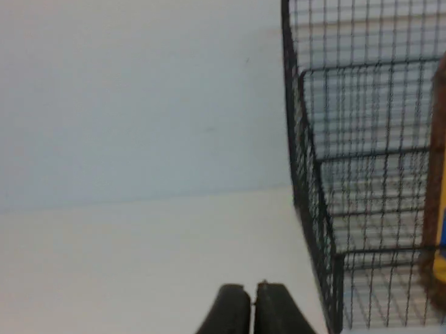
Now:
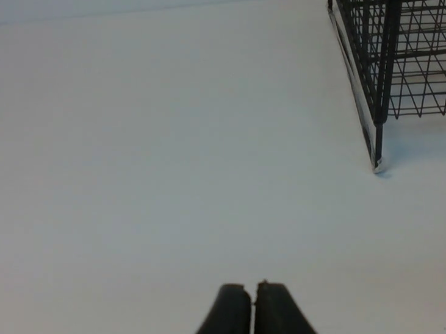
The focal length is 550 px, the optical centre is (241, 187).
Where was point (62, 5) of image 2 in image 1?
[68, 198]
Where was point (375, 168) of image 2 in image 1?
out of view
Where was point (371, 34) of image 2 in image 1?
[325, 268]
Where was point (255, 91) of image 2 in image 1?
hidden
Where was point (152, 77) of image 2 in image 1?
[146, 273]
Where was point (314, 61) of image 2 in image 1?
[283, 261]
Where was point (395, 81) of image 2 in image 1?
[349, 285]
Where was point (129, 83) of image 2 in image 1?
[126, 279]
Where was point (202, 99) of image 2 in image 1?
[188, 297]
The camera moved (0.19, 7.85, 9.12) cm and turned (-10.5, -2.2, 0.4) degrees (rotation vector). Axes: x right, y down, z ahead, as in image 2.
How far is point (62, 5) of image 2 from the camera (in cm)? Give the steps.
In image 1: (68, 198)
Lens distortion: small
Without the rotation = (68, 198) rotated by (10.5, 2.2, -0.4) degrees = (89, 98)
Disparity in y = 98 − 5 = 93 px
Pixels from centre = 98 − 187 = -89 px
Depth = (focal length × move down − pixels from centre × move ahead) / disparity = (550 × 7.85 − (-89) × 9.12) / 93 = (4317.5 − (-811.68)) / 93 = 5129.18 / 93 = 55.2 cm
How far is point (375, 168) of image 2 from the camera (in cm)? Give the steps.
In image 1: out of view, so can't triangulate
Estimated depth ≈ 35.3 cm
